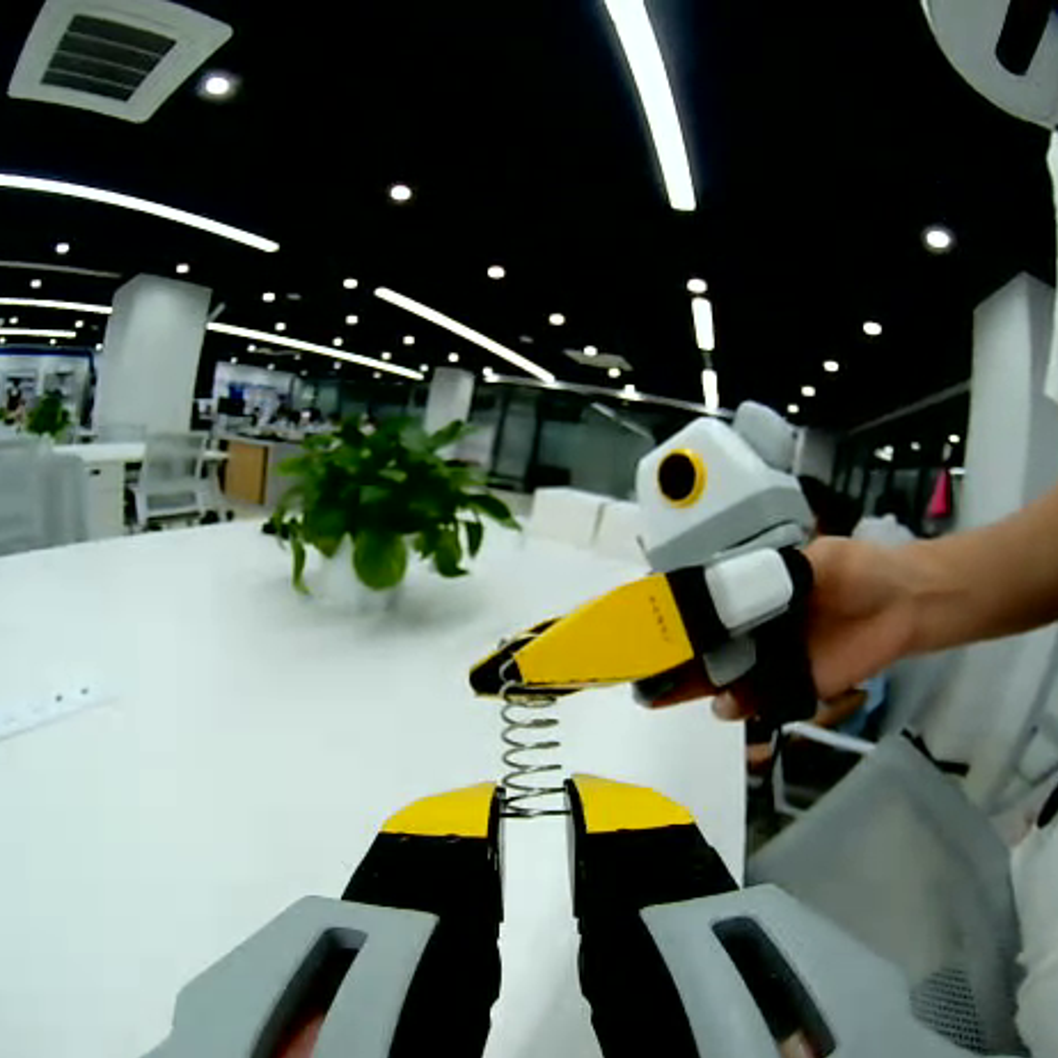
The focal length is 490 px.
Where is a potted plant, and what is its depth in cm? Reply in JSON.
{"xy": [376, 493], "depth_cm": 58.2}
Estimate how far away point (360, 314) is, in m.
5.365
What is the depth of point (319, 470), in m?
0.628
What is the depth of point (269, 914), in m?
0.206
